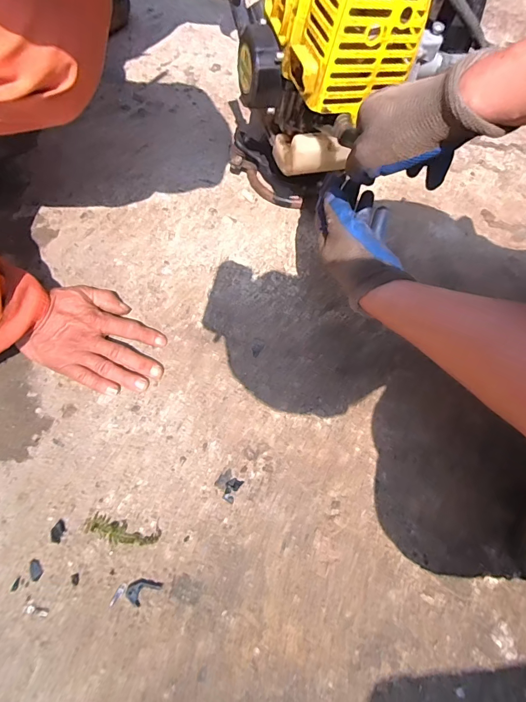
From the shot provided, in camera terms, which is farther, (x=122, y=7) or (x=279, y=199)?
(x=122, y=7)

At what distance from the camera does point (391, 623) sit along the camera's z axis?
396 millimetres

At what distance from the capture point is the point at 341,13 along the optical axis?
0.331 metres

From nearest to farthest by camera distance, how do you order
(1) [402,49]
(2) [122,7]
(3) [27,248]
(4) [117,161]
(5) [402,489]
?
(1) [402,49], (5) [402,489], (3) [27,248], (4) [117,161], (2) [122,7]

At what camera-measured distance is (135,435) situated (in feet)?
1.480

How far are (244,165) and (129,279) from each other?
25.4 centimetres

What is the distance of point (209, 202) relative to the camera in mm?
583

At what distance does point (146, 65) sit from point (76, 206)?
1.094 feet

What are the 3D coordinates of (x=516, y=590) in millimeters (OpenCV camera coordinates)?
(274, 258, 410)

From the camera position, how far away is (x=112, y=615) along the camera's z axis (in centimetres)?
38.4

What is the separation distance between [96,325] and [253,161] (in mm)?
344

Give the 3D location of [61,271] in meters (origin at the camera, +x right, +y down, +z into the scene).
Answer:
(-0.276, -0.109, 0.522)

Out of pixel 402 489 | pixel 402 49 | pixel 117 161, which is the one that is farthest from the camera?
pixel 117 161

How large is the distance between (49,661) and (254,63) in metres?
0.637

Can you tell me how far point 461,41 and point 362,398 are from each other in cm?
48.6

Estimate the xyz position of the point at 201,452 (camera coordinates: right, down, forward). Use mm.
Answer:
(-73, 120, 450)

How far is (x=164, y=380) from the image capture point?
479 millimetres

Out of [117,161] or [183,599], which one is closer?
[183,599]

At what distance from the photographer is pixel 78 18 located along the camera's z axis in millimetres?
269

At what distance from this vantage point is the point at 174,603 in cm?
39.3

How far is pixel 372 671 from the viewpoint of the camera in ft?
1.249

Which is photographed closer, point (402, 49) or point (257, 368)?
point (402, 49)

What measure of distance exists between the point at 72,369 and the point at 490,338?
43.4 centimetres
